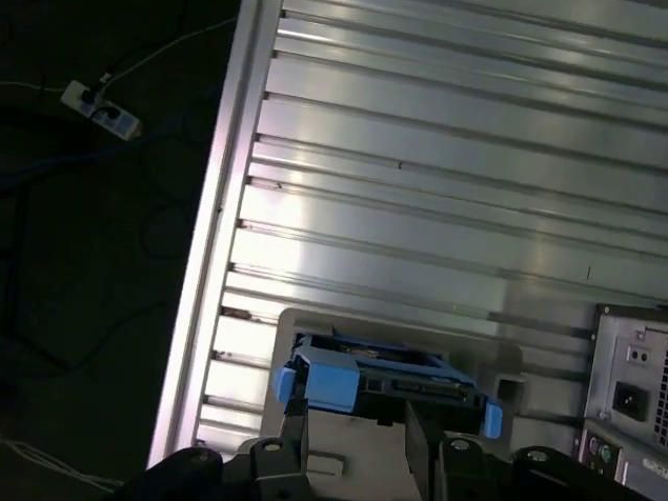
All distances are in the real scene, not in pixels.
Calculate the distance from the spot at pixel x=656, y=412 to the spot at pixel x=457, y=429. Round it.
roughly 20 cm
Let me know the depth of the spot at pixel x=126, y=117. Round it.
roughly 121 cm
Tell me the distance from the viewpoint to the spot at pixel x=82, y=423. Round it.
roughly 118 cm
